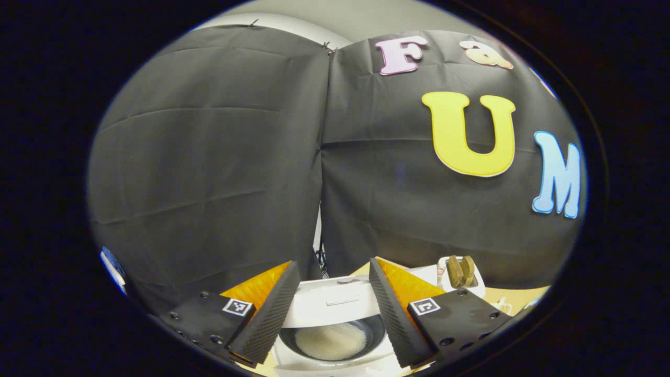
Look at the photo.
**Estimate depth: point (453, 142). I need it in centimeters.**
Approximately 42.1 cm.

**Need depth of point (233, 128) from the camera. I need it in centimeters.**
Approximately 49.4 cm.

**Estimate the distance between the camera and point (280, 195). I need it in centimeters.**
Approximately 65.2 cm.

**Say how far point (453, 142) is from point (233, 128). I need it in centimeters.**
Approximately 77.0 cm.

**Out of point (313, 118) and point (207, 117), which is closer in?**
Point (207, 117).

